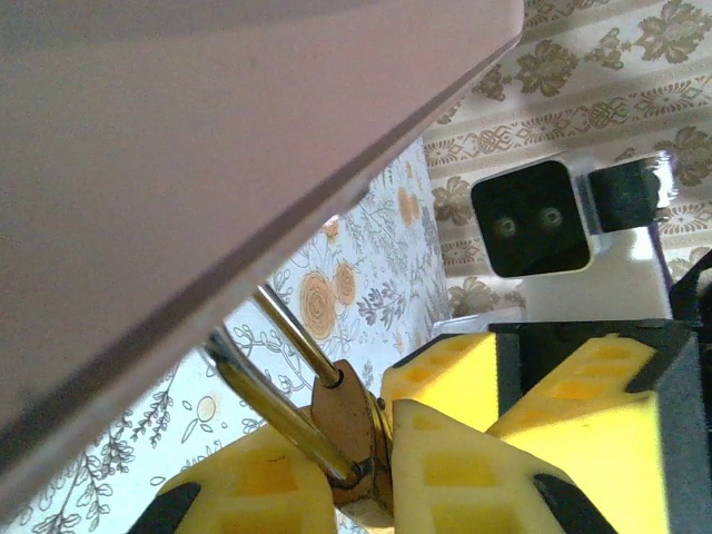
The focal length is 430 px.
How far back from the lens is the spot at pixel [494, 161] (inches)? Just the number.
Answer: 22.7
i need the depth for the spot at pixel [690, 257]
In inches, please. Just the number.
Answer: 20.1
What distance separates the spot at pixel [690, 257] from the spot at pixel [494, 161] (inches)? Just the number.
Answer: 10.2
